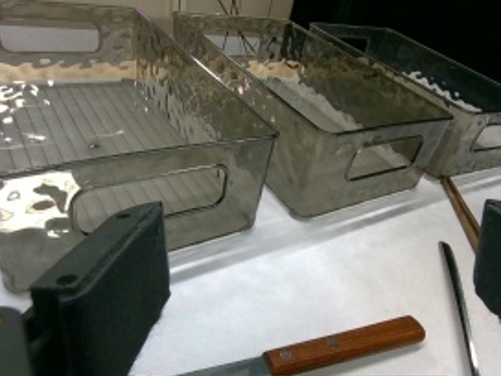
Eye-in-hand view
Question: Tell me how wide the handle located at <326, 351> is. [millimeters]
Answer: approx. 15mm

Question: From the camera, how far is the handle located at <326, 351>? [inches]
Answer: approx. 8.0in

